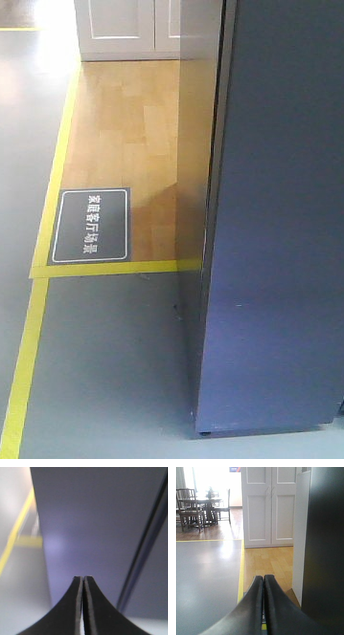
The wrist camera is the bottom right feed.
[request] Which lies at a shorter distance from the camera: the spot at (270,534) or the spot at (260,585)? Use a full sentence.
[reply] Between the spot at (270,534) and the spot at (260,585), the one that comes first in depth is the spot at (260,585).
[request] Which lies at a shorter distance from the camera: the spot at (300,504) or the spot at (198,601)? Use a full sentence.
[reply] Between the spot at (300,504) and the spot at (198,601), the one that comes first in depth is the spot at (300,504).
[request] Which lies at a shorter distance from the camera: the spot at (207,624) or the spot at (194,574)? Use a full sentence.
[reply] Between the spot at (207,624) and the spot at (194,574), the one that comes first in depth is the spot at (207,624).
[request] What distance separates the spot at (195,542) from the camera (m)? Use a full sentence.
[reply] Relative to the camera, the spot at (195,542) sits at a depth of 3.37 m.
